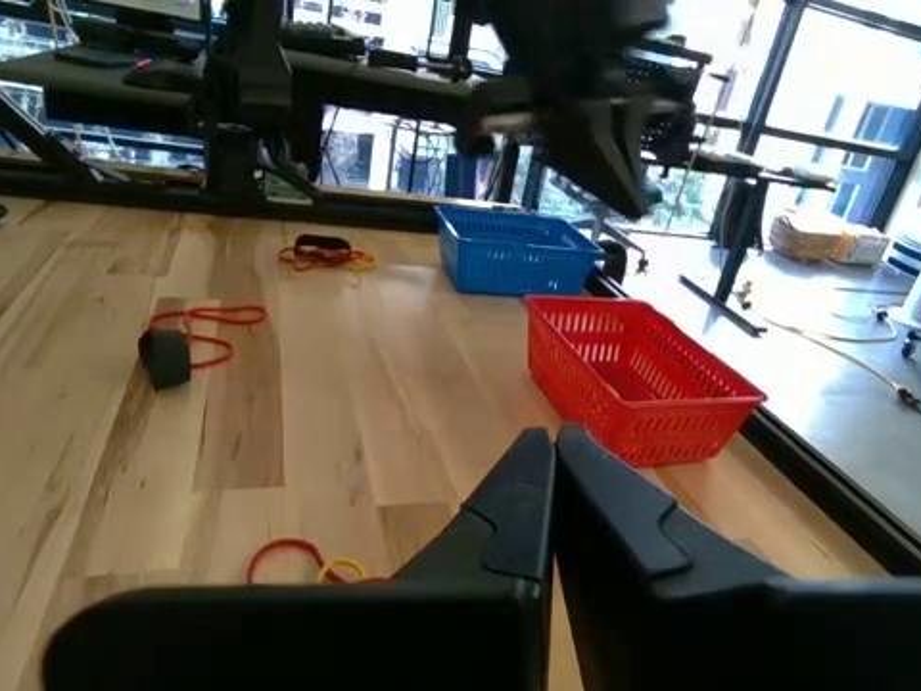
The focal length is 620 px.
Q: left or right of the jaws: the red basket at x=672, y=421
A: Right
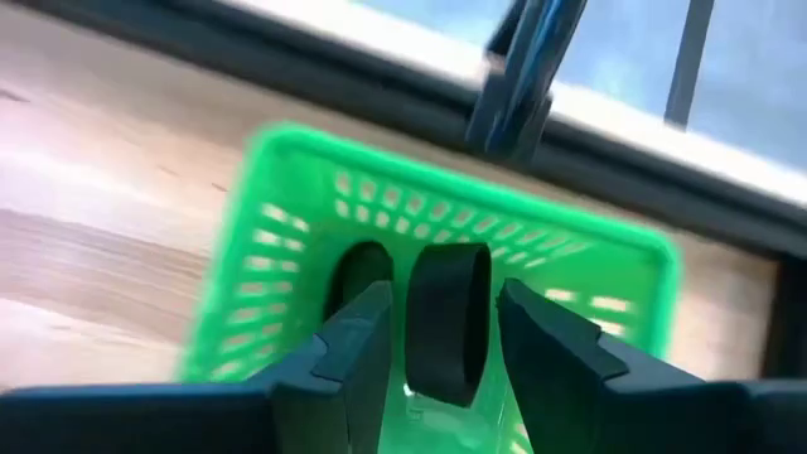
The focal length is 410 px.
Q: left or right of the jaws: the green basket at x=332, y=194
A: Left
